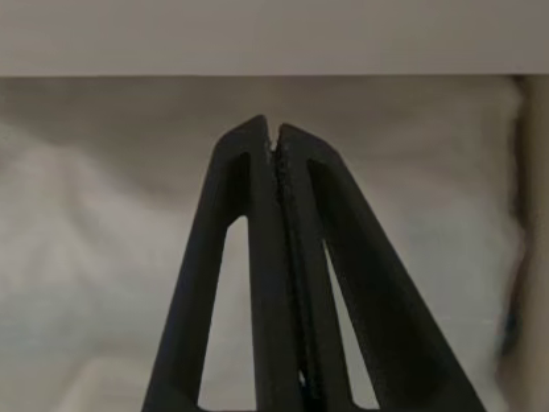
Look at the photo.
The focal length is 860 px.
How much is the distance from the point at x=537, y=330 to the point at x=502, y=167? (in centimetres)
Best guess: 14.3 centimetres.

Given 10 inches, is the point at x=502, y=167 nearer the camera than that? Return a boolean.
false

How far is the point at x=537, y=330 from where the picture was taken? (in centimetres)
Its depth is about 75.4 centimetres.

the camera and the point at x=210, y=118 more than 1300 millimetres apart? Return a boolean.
false

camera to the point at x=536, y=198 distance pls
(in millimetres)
749 millimetres or so.

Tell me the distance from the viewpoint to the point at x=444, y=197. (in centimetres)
About 73.1 centimetres from the camera.

